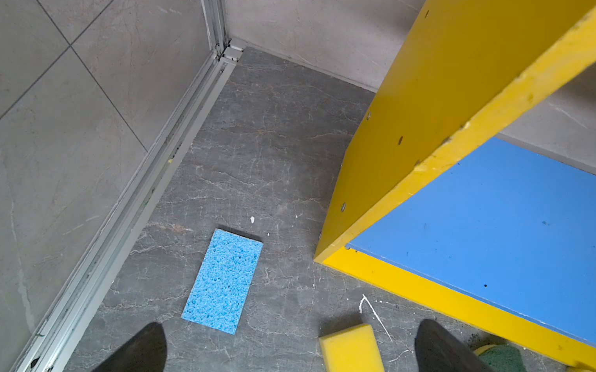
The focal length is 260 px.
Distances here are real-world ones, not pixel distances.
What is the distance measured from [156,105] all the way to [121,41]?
12.9 cm

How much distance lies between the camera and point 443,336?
8.2 cm

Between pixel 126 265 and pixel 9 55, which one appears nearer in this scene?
pixel 9 55

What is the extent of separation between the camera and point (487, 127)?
101 millimetres

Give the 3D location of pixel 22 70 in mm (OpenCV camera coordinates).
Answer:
(-272, -106, 254)

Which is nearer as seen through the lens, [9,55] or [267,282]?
[9,55]

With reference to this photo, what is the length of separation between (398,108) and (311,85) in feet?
1.157

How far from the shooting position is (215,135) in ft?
1.540

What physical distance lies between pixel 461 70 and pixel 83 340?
0.477m

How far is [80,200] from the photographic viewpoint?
0.376 metres

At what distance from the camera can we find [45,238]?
0.341 meters

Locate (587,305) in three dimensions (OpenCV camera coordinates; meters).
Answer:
(0.305, 0.119, 0.282)

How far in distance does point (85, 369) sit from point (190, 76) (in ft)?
1.595

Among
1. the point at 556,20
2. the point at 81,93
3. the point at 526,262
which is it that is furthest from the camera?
the point at 81,93

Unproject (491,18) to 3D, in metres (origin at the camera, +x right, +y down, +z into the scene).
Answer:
(0.084, -0.067, 0.116)

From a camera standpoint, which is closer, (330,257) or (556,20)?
(556,20)

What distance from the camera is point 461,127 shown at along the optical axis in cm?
10.6

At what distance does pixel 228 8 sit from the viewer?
0.530 m

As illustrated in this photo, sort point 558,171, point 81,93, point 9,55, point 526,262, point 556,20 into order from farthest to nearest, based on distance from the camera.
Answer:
1. point 558,171
2. point 81,93
3. point 526,262
4. point 9,55
5. point 556,20

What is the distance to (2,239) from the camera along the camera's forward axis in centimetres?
28.9

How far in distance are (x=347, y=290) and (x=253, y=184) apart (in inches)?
8.61

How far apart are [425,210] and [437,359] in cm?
24.3

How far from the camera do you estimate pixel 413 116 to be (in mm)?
170
